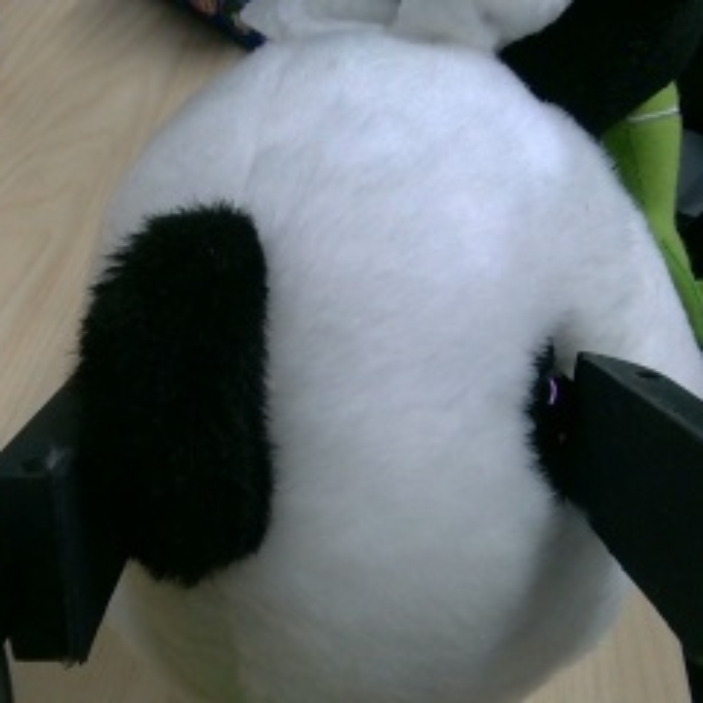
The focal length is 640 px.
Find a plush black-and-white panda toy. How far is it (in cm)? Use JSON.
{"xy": [379, 241], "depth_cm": 9.7}
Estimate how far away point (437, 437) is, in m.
0.078
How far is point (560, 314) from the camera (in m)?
0.090
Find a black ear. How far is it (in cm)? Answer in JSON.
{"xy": [174, 329], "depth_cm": 7.5}
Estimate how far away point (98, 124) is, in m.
0.280
